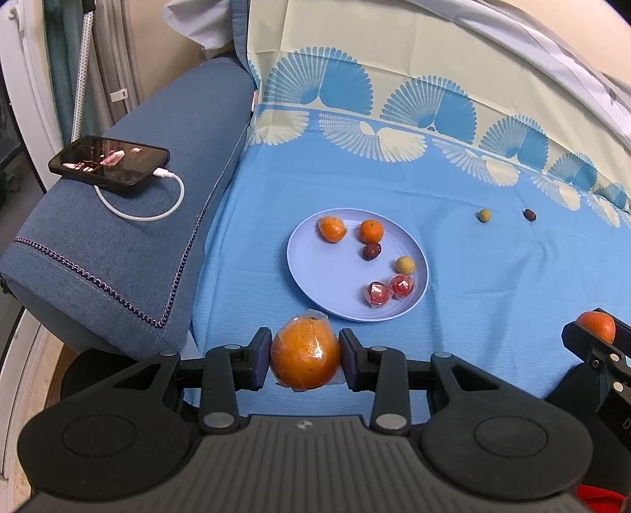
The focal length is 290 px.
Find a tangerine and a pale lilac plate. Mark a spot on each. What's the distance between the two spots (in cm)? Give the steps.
Tangerine: at (371, 230), depth ≈ 42.5 cm
Pale lilac plate: at (334, 275), depth ≈ 39.5 cm
Offset across the image ≈ 8.7 cm
Depth offset = 42.5 - 39.5 = 3.0 cm
Distance = √(offset across the image² + depth offset²) = √(8.7² + 3.0²) = 9.2 cm
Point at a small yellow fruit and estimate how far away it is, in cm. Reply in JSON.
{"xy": [406, 266], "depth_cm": 39.4}
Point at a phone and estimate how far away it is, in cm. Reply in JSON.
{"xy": [112, 164], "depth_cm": 25.4}
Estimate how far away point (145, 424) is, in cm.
5.3
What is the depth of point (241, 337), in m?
0.328
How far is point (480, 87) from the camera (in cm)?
56.6
